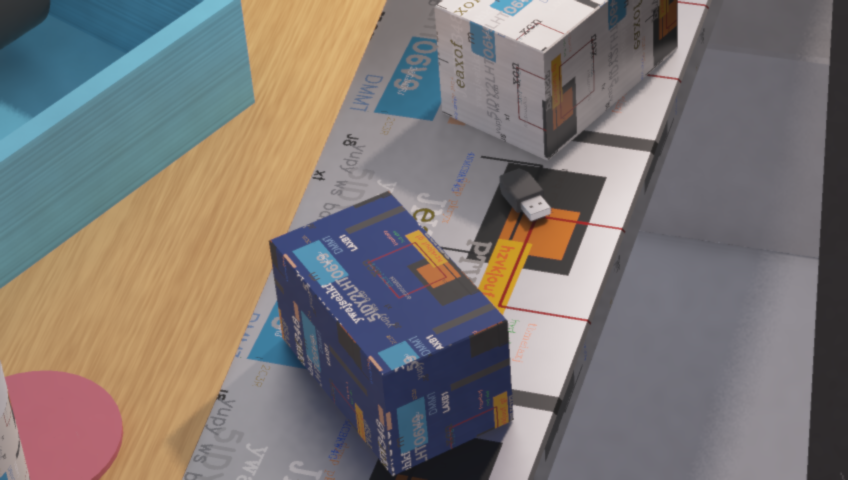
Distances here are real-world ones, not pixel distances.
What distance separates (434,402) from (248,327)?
14.3 centimetres

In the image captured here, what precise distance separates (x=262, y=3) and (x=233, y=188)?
0.173 m

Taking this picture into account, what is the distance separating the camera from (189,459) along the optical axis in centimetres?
119.4

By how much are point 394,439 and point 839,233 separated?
33.3 centimetres

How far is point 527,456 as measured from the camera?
1.182 metres

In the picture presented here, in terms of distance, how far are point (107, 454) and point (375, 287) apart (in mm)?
155

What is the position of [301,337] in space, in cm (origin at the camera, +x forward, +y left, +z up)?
(122.4, 6.1, -4.9)

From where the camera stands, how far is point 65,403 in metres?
1.223

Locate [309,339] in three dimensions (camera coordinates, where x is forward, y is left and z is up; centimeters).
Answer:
(121.3, 5.7, -4.9)

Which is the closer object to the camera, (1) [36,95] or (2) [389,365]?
(2) [389,365]

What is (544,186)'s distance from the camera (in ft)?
4.374

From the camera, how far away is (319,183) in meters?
1.348

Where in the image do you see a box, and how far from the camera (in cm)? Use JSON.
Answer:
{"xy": [393, 331], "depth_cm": 115.5}

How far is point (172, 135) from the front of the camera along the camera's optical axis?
135.8 centimetres

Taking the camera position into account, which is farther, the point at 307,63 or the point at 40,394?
the point at 307,63

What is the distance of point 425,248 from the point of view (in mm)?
1198

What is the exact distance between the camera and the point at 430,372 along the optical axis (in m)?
1.149
